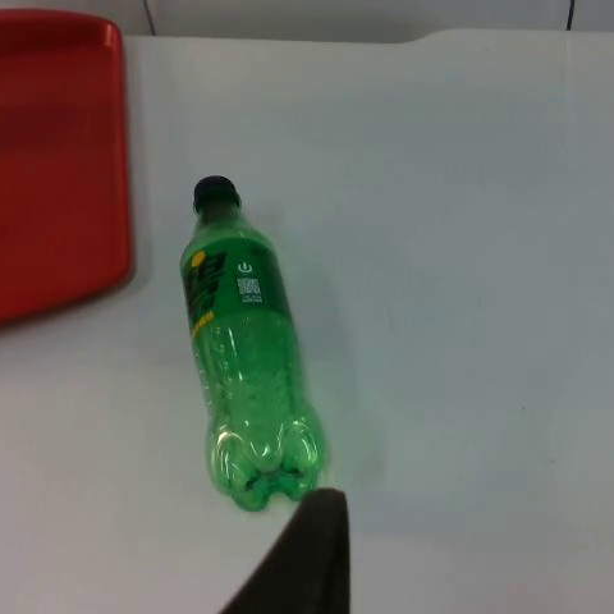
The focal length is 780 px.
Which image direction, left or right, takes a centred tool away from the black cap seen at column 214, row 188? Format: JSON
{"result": "right"}

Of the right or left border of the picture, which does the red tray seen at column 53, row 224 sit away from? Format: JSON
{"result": "right"}

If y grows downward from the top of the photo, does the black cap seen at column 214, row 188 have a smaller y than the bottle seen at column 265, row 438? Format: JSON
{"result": "yes"}

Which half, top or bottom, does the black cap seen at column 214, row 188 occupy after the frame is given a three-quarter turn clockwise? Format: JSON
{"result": "bottom"}

